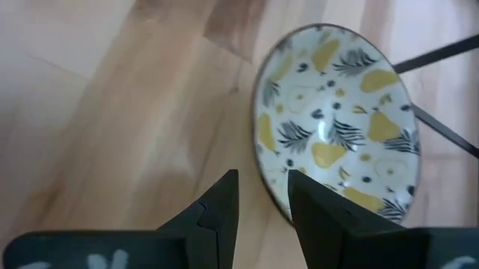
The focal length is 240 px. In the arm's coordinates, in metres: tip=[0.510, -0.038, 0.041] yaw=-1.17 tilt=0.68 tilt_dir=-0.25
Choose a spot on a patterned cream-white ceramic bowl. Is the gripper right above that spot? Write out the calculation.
Patterned cream-white ceramic bowl: at (334, 126)
Where the gripper would land: (222, 177)
Error right in the image ≈ 0.080 m
Error up in the image ≈ 0.036 m
Image right, in the arm's axes = (cos(yaw), sin(yaw)) = (cos(-1.17), sin(-1.17)) = (0.390, -0.921)
Image up, in the arm's axes = (-sin(yaw), cos(yaw)) = (0.921, 0.390)
Move = error right × image right + error up × image up = 0.080 × (0.390, -0.921) + 0.036 × (0.921, 0.390) = (0.064, -0.060) m
New position = tip + move = (0.510, -0.038) + (0.064, -0.060) = (0.574, -0.098) m
Length of the move = √(0.064² + (-0.060)²) = 0.088 m
Lined up (within 0.02 m)? 0.088 ≥ 0.02, so no
